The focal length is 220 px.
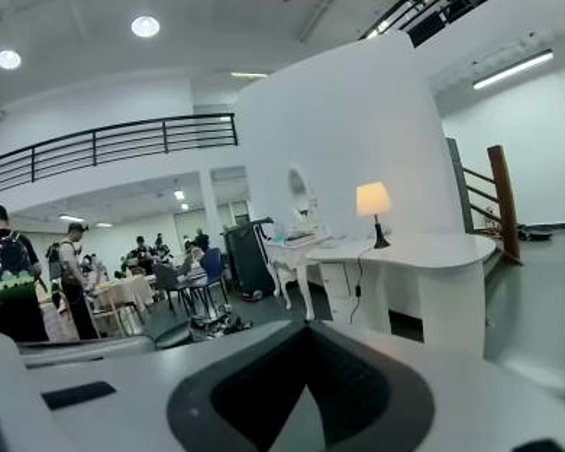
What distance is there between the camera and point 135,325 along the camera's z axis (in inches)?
113.76

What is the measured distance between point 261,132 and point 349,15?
4636 mm

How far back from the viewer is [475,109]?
2.356 metres

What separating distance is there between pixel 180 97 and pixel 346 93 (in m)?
4.587

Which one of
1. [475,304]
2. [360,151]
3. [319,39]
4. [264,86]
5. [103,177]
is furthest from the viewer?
[319,39]

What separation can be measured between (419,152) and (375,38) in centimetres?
86.9

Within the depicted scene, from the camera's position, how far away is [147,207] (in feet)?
18.316

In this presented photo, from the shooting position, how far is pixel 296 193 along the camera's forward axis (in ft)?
8.851

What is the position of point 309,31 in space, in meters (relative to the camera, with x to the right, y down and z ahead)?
(0.626, -5.392, 4.789)

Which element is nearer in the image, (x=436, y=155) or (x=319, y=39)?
(x=436, y=155)

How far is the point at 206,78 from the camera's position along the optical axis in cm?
489.1

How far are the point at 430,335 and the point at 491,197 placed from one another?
2.065 metres

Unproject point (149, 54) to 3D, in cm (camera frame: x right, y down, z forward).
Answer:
(-309.0, -380.1, 380.9)

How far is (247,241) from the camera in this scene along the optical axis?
3062mm

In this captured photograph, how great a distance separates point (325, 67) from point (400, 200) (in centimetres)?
135.3

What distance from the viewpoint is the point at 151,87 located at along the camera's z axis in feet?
13.940

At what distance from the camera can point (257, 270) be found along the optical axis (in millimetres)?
3070

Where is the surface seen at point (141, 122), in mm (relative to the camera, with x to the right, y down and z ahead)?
(-3110, -2199, 4112)

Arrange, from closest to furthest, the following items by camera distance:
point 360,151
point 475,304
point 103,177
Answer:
point 475,304
point 360,151
point 103,177

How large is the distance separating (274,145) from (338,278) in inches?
88.77

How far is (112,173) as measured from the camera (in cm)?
394.1

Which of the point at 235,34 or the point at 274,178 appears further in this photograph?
the point at 235,34

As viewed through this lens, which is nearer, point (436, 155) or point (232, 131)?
point (436, 155)
